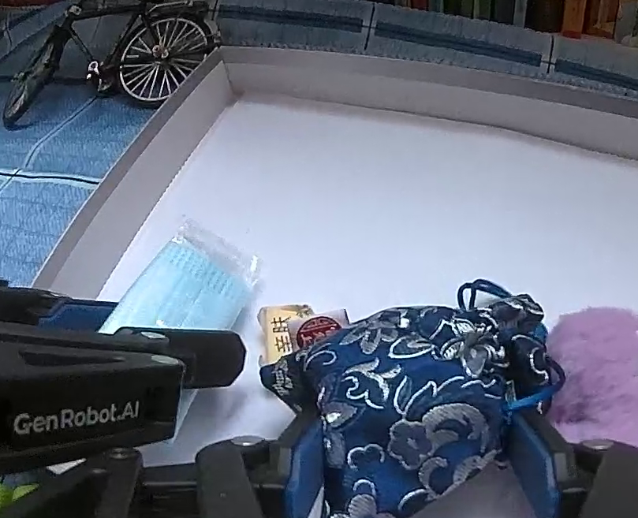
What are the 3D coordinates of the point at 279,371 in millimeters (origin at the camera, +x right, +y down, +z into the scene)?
(-12, 32, 166)

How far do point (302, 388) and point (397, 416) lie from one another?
0.04 m

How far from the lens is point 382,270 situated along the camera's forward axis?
9.32 inches

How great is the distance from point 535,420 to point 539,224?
5.57 inches

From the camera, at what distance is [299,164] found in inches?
11.12

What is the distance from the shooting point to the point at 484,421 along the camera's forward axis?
122 mm

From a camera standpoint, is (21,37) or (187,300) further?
(21,37)

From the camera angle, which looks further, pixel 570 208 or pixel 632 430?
pixel 570 208

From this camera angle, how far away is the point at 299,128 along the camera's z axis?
11.73 inches

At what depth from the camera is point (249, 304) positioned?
23.7 cm

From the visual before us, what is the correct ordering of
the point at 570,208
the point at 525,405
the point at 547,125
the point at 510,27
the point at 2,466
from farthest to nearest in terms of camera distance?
1. the point at 510,27
2. the point at 547,125
3. the point at 570,208
4. the point at 525,405
5. the point at 2,466

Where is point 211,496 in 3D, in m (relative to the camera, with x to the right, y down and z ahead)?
(-0.016, 0.034, 0.079)

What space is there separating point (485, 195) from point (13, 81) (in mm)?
365

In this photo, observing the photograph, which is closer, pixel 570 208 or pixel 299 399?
pixel 299 399

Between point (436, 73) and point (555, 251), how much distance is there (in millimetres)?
107

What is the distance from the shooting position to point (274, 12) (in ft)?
1.13

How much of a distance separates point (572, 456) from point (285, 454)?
0.169ft

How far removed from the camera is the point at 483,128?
27.7 centimetres

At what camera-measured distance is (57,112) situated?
0.36 m

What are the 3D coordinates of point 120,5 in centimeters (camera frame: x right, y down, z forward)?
(-14.7, -17.7, 37.4)

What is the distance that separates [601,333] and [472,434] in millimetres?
74

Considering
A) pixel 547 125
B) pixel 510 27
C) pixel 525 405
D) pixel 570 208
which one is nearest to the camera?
pixel 525 405

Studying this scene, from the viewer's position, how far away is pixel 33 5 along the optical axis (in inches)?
16.77
